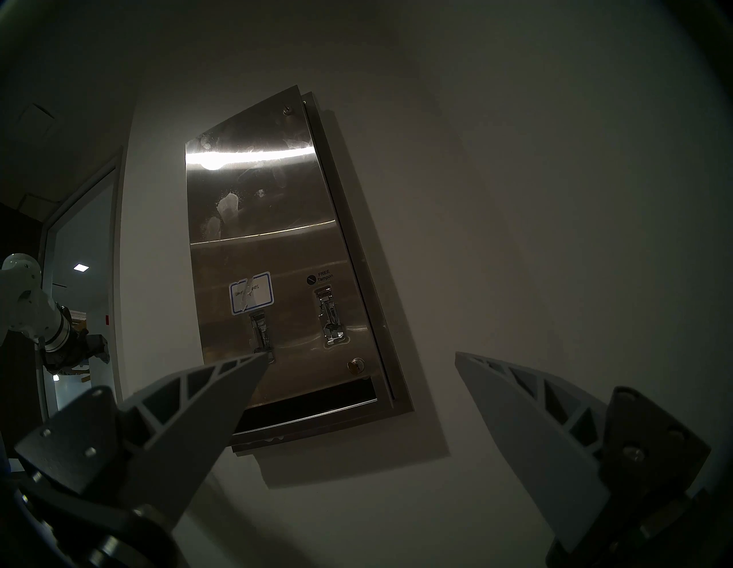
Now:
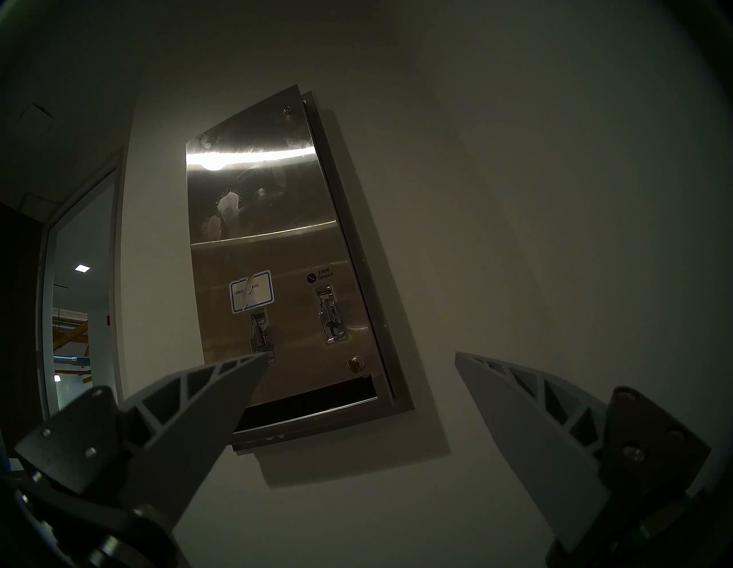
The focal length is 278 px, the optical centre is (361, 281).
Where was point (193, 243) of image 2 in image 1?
[192, 243]
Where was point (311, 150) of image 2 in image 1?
[310, 151]
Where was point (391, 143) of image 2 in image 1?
[391, 144]
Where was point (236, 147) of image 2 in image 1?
[236, 147]
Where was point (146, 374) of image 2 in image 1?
[145, 374]
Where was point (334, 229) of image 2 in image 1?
[333, 229]
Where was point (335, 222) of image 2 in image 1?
[334, 222]
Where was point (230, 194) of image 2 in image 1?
[230, 195]
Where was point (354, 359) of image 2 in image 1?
[354, 361]
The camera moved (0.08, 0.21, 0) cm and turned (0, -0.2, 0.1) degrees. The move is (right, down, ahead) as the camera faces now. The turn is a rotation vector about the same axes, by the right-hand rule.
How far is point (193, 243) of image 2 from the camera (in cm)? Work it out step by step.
In image 1: (192, 243)
Lens distortion: too large to triangulate
Estimated depth ≈ 53.3 cm
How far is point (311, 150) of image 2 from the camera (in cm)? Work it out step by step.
In image 1: (310, 151)
Lens distortion: small
With the camera's turn undone = (310, 151) rotated by (0, 0.2, -0.1) degrees = (311, 151)
Parallax in y = 151 - 150 = 1 px, too small to triangulate
Estimated depth ≈ 50.8 cm
